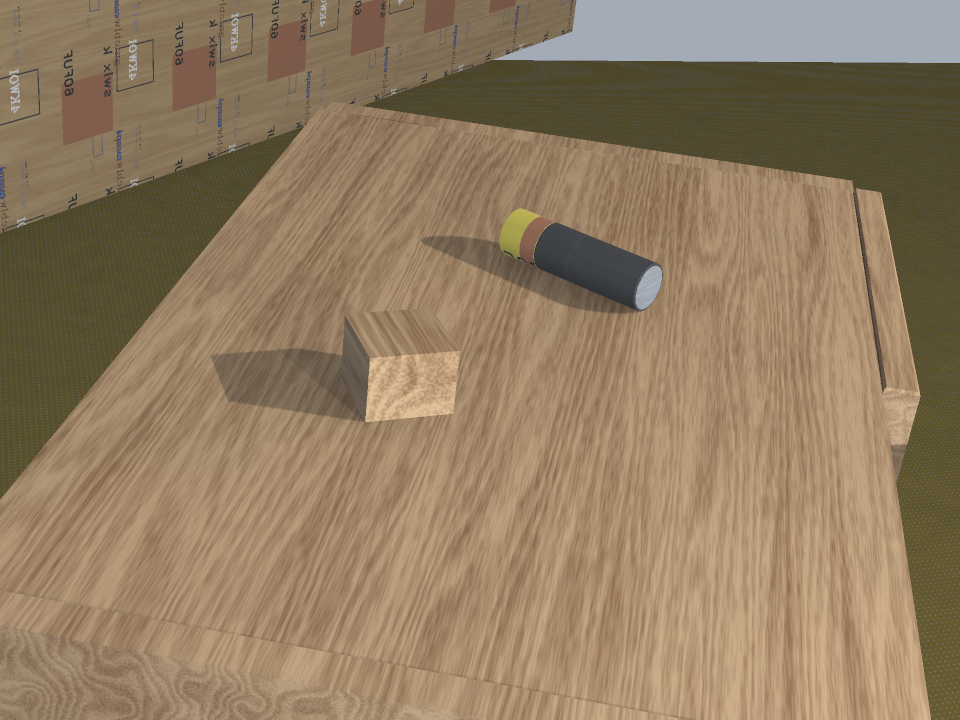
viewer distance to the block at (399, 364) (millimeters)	512
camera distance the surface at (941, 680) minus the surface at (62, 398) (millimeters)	-507
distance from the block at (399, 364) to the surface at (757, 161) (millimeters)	4300
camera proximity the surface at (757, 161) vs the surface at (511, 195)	surface at (511, 195)
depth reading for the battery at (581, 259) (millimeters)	617
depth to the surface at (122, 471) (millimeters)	478
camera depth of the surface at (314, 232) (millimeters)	652
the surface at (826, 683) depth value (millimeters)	421
